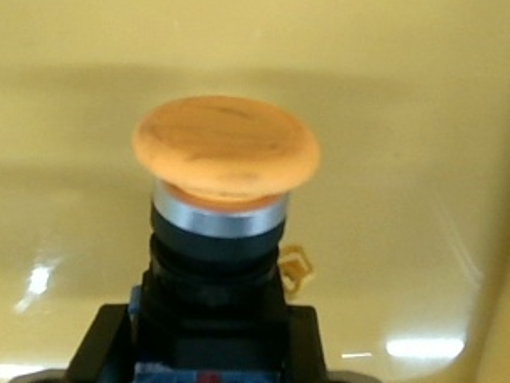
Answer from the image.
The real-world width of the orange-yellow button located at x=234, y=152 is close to 38 mm.
